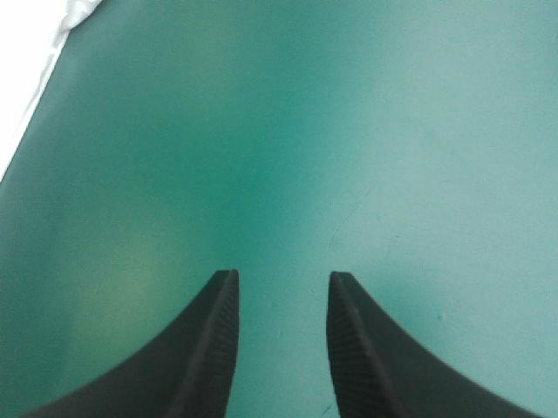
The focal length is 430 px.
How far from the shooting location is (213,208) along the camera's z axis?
0.404m

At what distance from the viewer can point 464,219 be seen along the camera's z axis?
345 millimetres

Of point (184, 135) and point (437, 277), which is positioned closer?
point (437, 277)

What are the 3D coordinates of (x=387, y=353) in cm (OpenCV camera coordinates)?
(2.0, 3.0, 7.8)

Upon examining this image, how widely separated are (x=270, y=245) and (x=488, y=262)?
17.5cm

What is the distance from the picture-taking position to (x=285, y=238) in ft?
1.242

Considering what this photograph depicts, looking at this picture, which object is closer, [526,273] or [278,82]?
[526,273]

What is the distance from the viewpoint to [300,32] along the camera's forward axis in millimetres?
422

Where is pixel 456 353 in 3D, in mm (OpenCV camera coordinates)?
(133, 124, 325)

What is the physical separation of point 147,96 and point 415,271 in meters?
0.315

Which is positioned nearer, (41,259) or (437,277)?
(437,277)

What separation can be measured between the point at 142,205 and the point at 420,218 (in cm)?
26.0

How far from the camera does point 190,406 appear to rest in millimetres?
64

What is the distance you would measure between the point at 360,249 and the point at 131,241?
0.721 feet

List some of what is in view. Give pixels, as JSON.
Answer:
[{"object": "white strip", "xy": [30, 78]}]

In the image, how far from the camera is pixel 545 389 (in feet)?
1.001

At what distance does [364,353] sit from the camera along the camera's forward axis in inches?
3.13

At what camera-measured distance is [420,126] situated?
371mm
